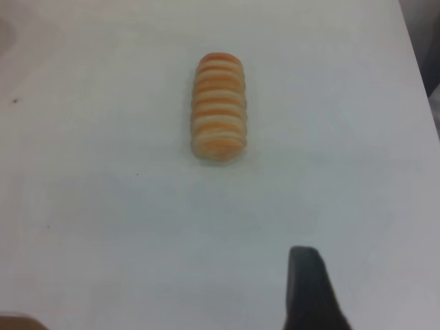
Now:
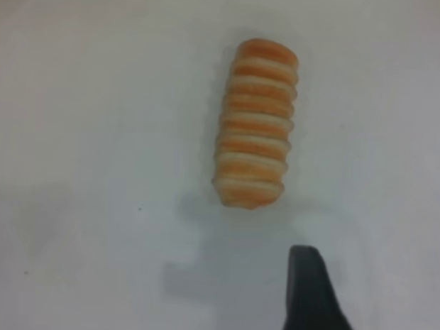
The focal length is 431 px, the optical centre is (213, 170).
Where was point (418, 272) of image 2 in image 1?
[372, 203]
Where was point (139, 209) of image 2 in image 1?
[136, 174]
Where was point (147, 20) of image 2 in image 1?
[134, 58]
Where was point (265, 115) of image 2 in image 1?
[223, 91]
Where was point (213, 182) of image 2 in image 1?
[191, 143]
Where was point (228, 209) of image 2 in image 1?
[207, 170]
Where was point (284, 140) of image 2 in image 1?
[240, 107]
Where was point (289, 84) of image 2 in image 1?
[237, 74]
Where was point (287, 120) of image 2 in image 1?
[240, 94]
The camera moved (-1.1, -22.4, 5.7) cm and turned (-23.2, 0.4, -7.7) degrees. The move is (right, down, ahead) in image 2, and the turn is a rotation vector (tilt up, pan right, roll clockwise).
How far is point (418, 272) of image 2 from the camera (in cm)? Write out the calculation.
Same point in image 1: (372, 203)
Lens distortion: small
Corrected for the turn = (372, 203) rotated by (23.2, -0.4, 7.7) degrees = (381, 46)
Parallax in y = 46 - 272 = -226 px
Pixels from centre = 46 - 170 = -124 px
Depth = (focal length · move down - pixels from centre · move ahead) / parallax = (431 · (-22.4) - (-124) · 5.7) / (-226) = (-9654.4 - (-706.8)) / (-226) = -8947.6 / (-226) = 39.6 cm
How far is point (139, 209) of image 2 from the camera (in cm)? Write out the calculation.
Same point in image 1: (136, 174)
Lens distortion: small
Corrected for the turn = (136, 174) rotated by (23.2, -0.4, 7.7) degrees = (139, -22)
Parallax in y = -22 - 209 = -231 px
Pixels from centre = -22 - 170 = -192 px
Depth = (focal length · move down - pixels from centre · move ahead) / parallax = (431 · (-22.4) - (-192) · 5.7) / (-231) = (-9654.4 - (-1094.4)) / (-231) = -8560 / (-231) = 37.1 cm
